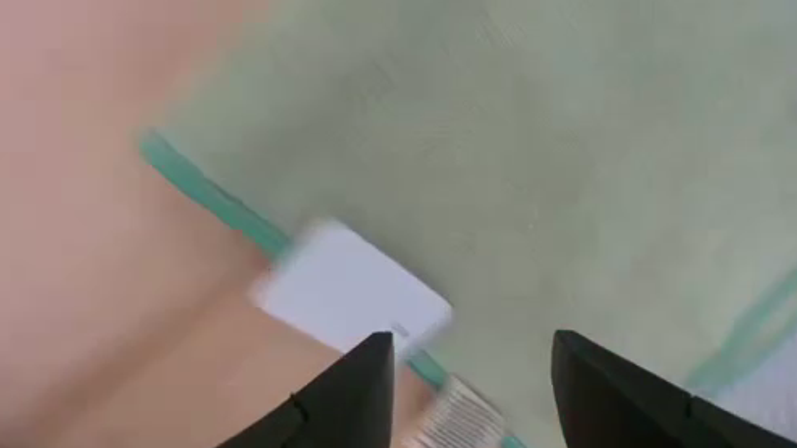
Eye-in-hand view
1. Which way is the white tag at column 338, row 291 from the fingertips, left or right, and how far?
Left 3.6 cm
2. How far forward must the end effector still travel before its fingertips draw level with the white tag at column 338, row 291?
About 4.3 cm
